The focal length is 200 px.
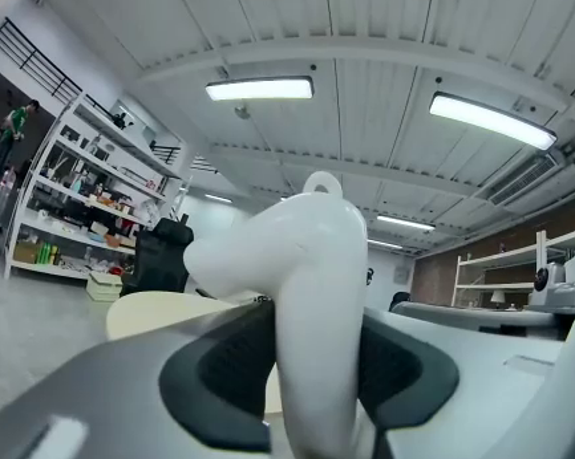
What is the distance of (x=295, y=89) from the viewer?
4.735 feet

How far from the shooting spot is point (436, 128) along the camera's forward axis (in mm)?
1662

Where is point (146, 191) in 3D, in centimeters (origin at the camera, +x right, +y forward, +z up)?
(-191.4, 240.4, 47.0)

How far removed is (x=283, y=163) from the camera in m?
3.224

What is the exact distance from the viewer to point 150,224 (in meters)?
2.514

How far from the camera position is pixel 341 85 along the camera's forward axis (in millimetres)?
1620

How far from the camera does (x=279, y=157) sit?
3.215m

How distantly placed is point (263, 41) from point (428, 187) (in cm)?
276.7

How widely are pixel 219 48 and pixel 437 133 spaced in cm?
246.8

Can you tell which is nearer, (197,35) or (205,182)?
(197,35)

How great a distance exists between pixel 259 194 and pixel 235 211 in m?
0.860

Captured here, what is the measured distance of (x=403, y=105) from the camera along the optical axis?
5.164 feet

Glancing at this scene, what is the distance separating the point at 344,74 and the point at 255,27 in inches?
36.26

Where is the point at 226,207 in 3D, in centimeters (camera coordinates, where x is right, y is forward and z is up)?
(-178.2, 571.3, 62.0)

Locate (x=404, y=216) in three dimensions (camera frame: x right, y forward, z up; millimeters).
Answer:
(2767, 4297, 257)

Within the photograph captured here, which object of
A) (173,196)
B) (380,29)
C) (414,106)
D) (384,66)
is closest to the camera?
(380,29)

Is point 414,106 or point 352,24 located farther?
point 414,106

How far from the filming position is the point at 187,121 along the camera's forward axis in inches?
118.13

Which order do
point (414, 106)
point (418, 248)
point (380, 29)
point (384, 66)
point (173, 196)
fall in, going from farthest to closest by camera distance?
point (418, 248)
point (173, 196)
point (414, 106)
point (384, 66)
point (380, 29)

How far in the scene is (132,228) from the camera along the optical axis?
12.284ft

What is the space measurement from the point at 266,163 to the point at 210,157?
1.170 meters

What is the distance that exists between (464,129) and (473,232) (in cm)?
323.8

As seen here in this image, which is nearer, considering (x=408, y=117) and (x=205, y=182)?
(x=408, y=117)
